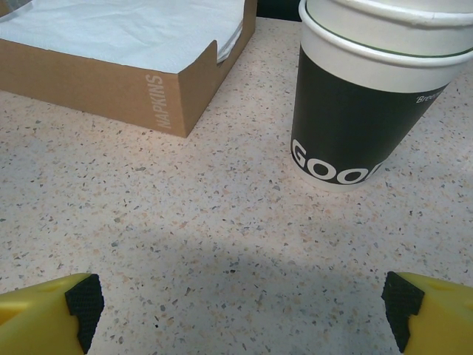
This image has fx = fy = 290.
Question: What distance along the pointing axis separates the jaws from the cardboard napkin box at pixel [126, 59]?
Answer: Roughly 17.3 centimetres ahead of the tips.

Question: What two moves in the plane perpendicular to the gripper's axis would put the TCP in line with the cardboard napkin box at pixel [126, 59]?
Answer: The sideways and vertical offset from the gripper's axis to the cardboard napkin box at pixel [126, 59] is 8.9 centimetres to the left and 5.8 centimetres up.

